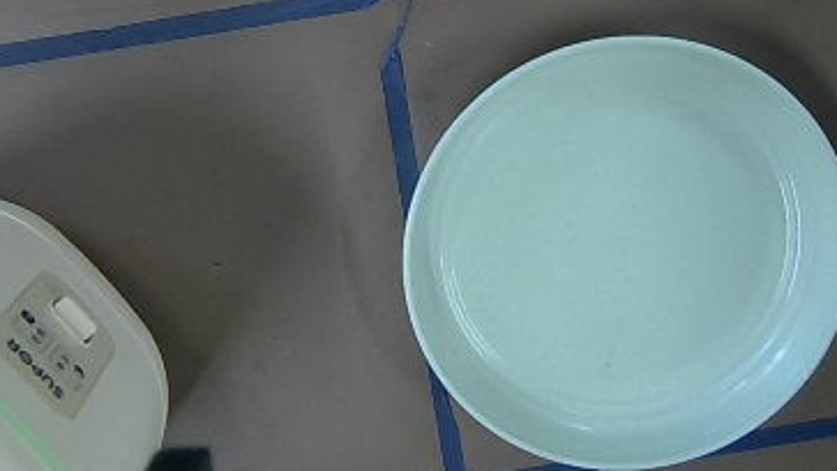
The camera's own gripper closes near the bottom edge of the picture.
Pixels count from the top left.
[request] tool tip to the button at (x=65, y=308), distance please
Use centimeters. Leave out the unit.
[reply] 30.1
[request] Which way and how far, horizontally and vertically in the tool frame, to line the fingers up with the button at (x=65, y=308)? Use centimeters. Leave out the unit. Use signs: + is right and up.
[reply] [-16.1, -5.8]
